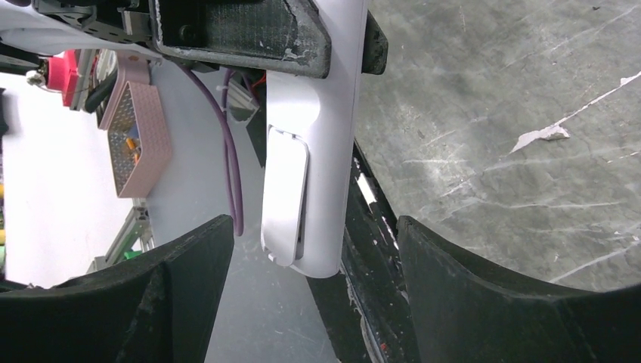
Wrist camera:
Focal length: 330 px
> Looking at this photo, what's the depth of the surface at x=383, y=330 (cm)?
28.4 cm.
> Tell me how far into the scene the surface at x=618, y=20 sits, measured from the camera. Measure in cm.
18.4 cm.
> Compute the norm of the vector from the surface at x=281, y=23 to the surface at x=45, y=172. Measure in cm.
280.9 cm.
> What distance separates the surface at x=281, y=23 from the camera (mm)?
109 mm.
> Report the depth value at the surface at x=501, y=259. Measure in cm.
22.4 cm.
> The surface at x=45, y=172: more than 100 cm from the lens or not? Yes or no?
Yes.
